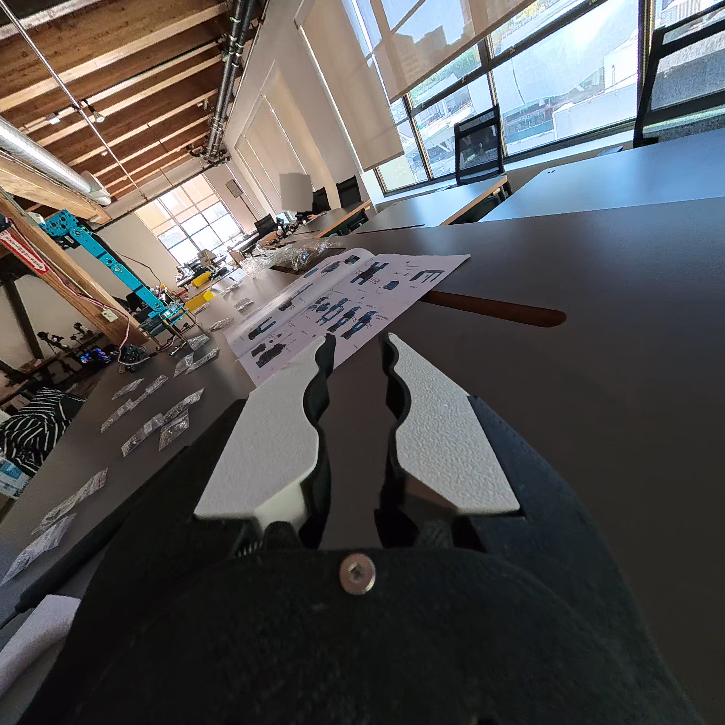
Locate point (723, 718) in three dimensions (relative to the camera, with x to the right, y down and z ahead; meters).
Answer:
(0.095, 0.094, 0.080)

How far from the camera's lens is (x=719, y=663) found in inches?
3.41

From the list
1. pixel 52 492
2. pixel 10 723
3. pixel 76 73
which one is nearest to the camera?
pixel 10 723

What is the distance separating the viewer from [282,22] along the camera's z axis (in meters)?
4.218

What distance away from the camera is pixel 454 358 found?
0.781 ft

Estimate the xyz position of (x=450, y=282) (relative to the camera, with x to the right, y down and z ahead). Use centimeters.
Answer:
(9.7, -8.8, 33.5)

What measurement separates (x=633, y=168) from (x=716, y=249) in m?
1.475

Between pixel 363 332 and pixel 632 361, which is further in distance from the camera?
pixel 363 332

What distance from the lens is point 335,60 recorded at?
4.084 metres

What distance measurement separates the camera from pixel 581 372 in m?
0.176

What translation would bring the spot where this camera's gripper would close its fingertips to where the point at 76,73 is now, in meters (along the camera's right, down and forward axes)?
(-3.108, -3.129, 3.158)

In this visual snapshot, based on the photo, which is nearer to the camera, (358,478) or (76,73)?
(358,478)

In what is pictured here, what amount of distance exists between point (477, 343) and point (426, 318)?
7.3 centimetres

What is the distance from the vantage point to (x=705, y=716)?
82mm

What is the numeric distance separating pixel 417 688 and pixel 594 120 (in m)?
3.900

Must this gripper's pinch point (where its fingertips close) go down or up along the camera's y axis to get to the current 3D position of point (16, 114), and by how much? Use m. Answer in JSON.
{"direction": "up", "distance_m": 2.867}

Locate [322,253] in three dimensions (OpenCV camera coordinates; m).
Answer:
(-0.100, -0.272, 0.760)

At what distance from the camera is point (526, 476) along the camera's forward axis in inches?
2.77

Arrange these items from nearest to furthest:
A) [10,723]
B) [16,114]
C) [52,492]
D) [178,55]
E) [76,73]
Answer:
[10,723]
[52,492]
[76,73]
[16,114]
[178,55]

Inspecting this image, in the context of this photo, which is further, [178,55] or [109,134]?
[109,134]

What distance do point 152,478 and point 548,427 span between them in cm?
31.9

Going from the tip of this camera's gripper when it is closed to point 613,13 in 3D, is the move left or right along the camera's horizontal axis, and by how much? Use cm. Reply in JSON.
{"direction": "right", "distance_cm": 178.7}

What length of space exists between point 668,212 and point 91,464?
0.694 meters

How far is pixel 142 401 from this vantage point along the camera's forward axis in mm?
523

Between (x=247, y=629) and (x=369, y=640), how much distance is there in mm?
18

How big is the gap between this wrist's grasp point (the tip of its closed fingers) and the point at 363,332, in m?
0.186

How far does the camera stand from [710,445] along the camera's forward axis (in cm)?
12.5
